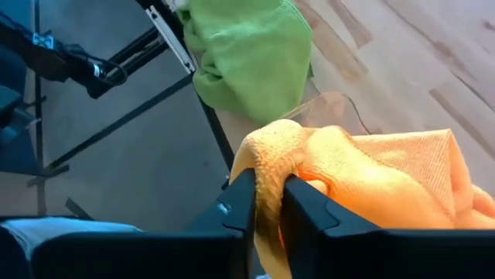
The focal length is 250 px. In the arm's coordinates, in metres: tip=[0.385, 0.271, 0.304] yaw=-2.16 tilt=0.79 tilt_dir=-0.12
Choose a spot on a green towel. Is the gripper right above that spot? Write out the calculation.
Green towel: pixel (250, 35)
Spot straight below the gripper: (270, 181)
Error right in the image: about -0.087 m
Error up in the image: about 0.246 m
Image right, in the arm's axes = (cos(yaw), sin(yaw)) = (cos(-2.16), sin(-2.16)) = (-0.556, -0.831)
Image up, in the arm's axes = (-sin(yaw), cos(yaw)) = (0.831, -0.556)
Move = error right * image right + error up * image up = -0.087 * (-0.556, -0.831) + 0.246 * (0.831, -0.556) = (0.253, -0.064) m
Target = tip + move = (0.385, 0.271) + (0.253, -0.064) = (0.638, 0.207) m
Length of the move = sqrt(0.253^2 + (-0.064)^2) = 0.261 m
Lined up (within 0.02 m)? 0.261 >= 0.02, so no
